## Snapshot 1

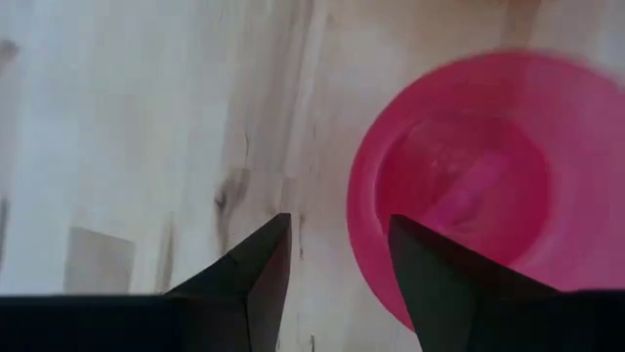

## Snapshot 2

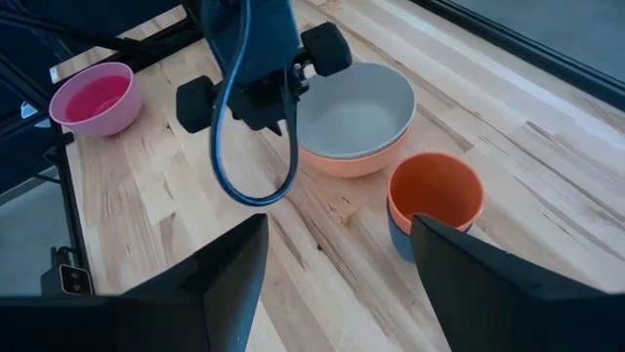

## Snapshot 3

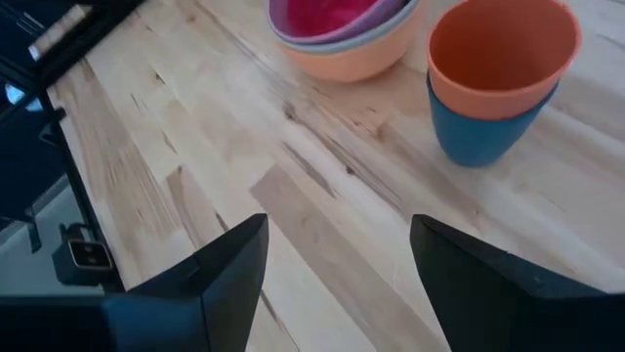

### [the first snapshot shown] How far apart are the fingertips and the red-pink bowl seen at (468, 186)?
My estimate: 0.079 m.

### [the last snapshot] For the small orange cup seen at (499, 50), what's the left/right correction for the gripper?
Estimate: 0.125 m to the right.

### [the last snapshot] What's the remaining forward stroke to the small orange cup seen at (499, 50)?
0.150 m from the fingertips.

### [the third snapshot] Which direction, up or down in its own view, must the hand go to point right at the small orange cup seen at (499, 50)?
Go up to aim at the small orange cup seen at (499, 50).

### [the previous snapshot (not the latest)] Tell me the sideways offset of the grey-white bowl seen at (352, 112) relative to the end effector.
Should be 0.049 m to the right.

